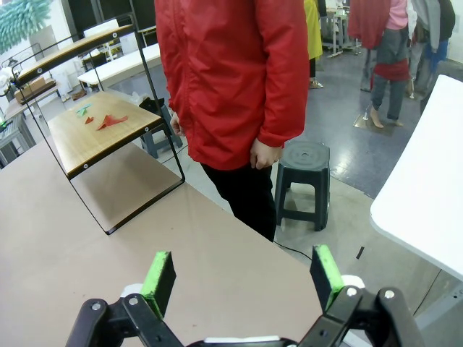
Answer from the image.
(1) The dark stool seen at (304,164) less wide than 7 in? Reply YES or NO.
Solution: NO.
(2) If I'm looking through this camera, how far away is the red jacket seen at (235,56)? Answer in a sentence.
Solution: The distance from the camera to the red jacket seen at (235,56) is 20.1 in.
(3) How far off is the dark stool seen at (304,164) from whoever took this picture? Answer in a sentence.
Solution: The range from the camera to the dark stool seen at (304,164) is 49.8 in.
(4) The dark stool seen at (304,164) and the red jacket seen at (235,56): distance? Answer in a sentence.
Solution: Measured in 3D, the distance from the dark stool seen at (304,164) to the red jacket seen at (235,56) is 33.7 in.
